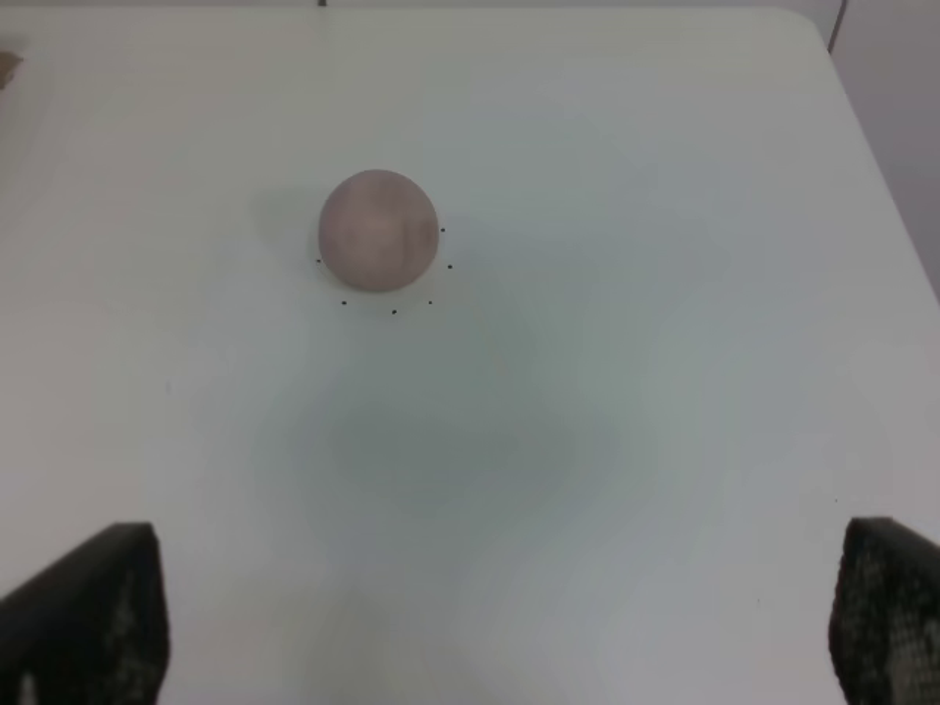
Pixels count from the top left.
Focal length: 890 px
teleop here, will the peach at <379, 228> fit between the pads at 3 inches open?
Yes
